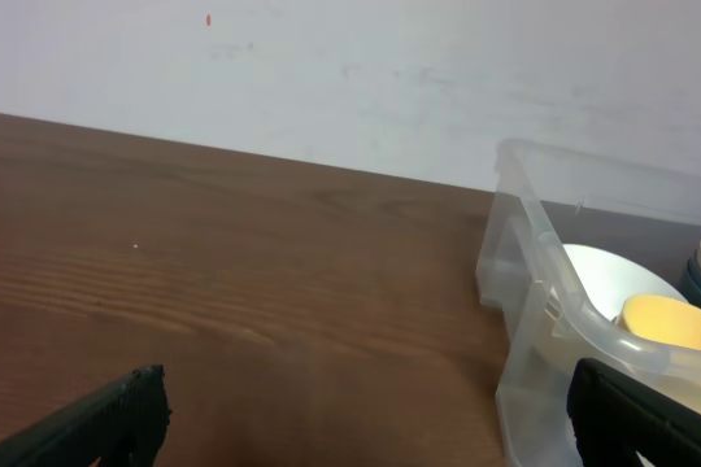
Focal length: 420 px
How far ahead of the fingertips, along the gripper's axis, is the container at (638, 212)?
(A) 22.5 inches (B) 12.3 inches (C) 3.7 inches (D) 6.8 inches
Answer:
B
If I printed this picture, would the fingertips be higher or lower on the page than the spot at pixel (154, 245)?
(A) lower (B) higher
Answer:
A
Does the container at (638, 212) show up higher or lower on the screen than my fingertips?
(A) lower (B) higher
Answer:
B
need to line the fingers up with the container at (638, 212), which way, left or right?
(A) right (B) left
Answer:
A
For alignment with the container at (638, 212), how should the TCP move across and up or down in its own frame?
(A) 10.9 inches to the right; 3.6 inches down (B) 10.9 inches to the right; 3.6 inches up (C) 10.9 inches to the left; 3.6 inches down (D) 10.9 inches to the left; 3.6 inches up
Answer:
A
